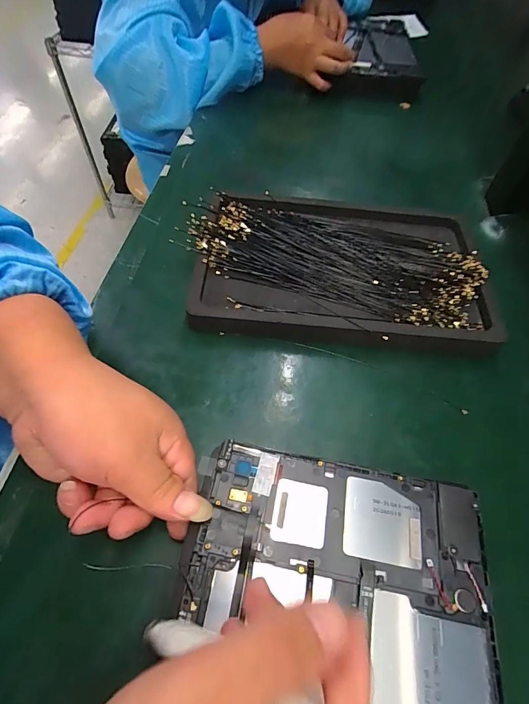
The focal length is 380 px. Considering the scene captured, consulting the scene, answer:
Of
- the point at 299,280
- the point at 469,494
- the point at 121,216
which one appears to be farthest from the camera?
the point at 121,216

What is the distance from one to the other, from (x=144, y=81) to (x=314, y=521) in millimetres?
541

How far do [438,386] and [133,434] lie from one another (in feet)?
0.69

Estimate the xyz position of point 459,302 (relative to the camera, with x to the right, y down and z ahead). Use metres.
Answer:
(0.154, -0.039, 0.299)

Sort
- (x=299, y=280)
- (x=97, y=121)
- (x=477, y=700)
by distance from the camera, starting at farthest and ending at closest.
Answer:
(x=97, y=121) → (x=299, y=280) → (x=477, y=700)

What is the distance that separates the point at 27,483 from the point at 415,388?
0.866 ft

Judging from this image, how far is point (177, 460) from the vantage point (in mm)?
210

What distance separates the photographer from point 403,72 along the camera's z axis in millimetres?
466

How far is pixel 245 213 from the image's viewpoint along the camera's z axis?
0.34m

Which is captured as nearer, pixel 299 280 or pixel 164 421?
pixel 164 421

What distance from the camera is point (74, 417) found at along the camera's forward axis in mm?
183

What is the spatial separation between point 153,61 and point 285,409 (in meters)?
0.47

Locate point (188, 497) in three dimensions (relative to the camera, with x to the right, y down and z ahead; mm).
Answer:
(-40, 76, 200)

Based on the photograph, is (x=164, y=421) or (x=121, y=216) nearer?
(x=164, y=421)

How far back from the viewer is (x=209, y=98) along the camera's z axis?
1.553 ft

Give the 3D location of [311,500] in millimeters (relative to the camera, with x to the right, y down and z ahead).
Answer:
(26, 83, 213)

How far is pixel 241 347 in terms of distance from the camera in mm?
299

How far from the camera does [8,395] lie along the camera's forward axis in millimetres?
193

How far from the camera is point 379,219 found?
14.01 inches

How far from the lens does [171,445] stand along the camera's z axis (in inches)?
8.17

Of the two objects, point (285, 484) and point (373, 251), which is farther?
point (373, 251)

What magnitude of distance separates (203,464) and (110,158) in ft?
4.51

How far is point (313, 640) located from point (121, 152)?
1.43 m
